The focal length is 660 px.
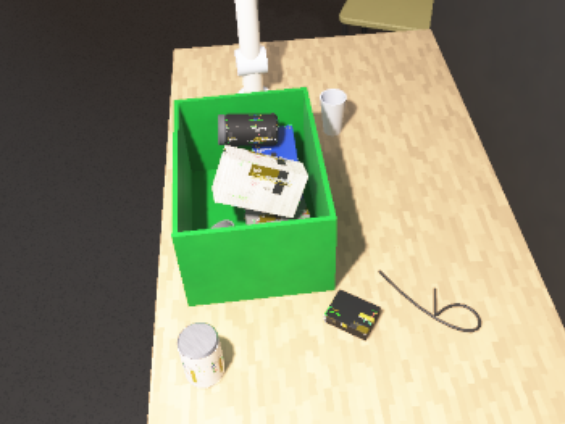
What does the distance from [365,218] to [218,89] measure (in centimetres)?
61.5

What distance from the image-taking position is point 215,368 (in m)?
1.191

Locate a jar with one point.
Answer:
[247, 129]

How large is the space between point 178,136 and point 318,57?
27.36 inches

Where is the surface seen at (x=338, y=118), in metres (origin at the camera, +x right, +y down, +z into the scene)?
(0.139, -0.234, 1.627)

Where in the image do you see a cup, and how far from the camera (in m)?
(333, 110), 1.601 m

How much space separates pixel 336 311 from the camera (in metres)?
1.292

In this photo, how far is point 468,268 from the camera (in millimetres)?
1382

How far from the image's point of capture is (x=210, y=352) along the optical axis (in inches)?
45.31

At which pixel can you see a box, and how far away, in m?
(352, 315), 1.285 m

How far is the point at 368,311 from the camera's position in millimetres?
1289

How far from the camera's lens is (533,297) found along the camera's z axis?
1.329 metres

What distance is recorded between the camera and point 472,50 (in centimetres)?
163.2

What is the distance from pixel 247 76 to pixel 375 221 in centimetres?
51.6

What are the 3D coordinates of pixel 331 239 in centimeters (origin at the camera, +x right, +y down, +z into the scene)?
(9.2, 5.0, 123.4)

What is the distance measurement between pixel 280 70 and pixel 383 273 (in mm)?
765

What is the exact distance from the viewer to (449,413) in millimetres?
1177
